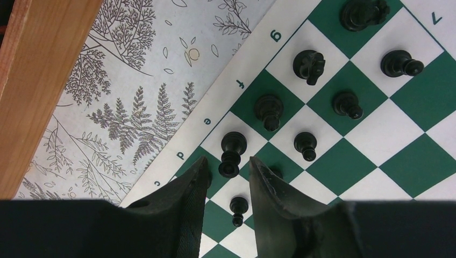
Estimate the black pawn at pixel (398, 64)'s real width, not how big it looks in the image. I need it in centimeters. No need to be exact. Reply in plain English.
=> The true width of the black pawn at pixel (398, 64) is 2 cm.
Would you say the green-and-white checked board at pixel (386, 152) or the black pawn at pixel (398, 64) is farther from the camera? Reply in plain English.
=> Ranking the green-and-white checked board at pixel (386, 152) and the black pawn at pixel (398, 64) by depth, the farther comes out as the green-and-white checked board.
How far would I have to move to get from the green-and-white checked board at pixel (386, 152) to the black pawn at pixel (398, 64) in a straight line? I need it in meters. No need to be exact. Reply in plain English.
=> From the green-and-white checked board at pixel (386, 152) to the black pawn at pixel (398, 64) it is 0.06 m.
